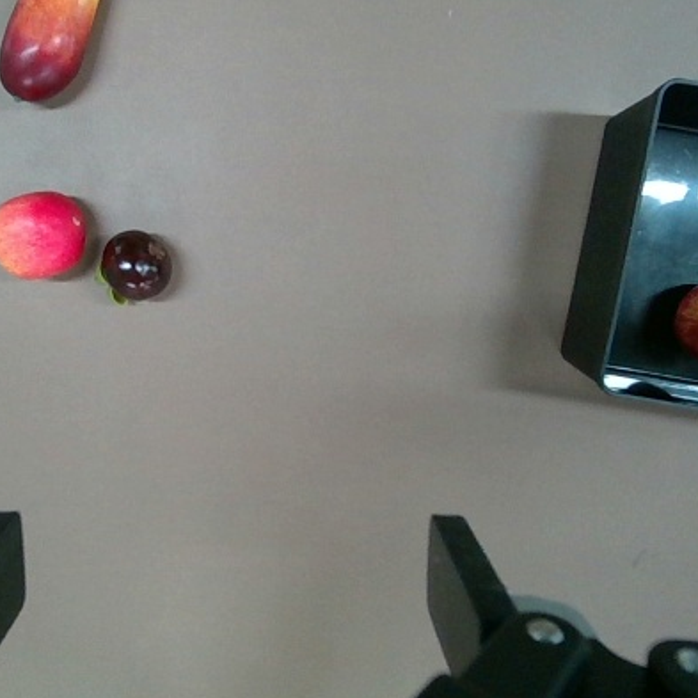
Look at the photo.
If you push the mango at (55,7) toward the centre of the photo, on which side of it are you, left or right?
=> Left.
Cropping slivers off the image's upper edge, which object is lost sooner, the mango or the small dark round fruit at (134,256)?
=> The mango.
